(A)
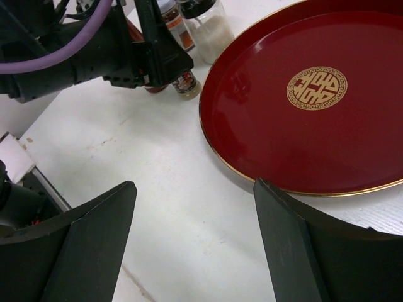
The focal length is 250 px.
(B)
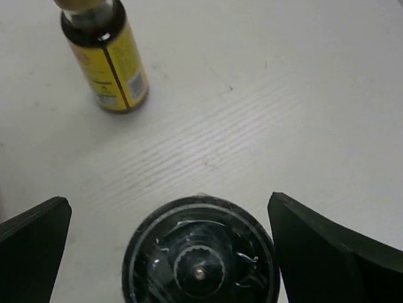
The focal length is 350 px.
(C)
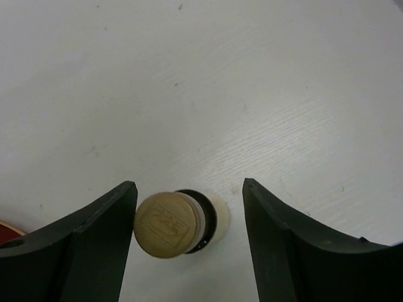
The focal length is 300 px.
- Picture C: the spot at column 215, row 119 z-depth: 290 millimetres
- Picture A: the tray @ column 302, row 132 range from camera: 289 millimetres
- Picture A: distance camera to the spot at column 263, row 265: 243 millimetres
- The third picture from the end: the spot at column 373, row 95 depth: 275 millimetres
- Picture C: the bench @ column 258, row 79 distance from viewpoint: 293 millimetres
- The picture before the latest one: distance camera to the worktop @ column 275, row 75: 304 millimetres
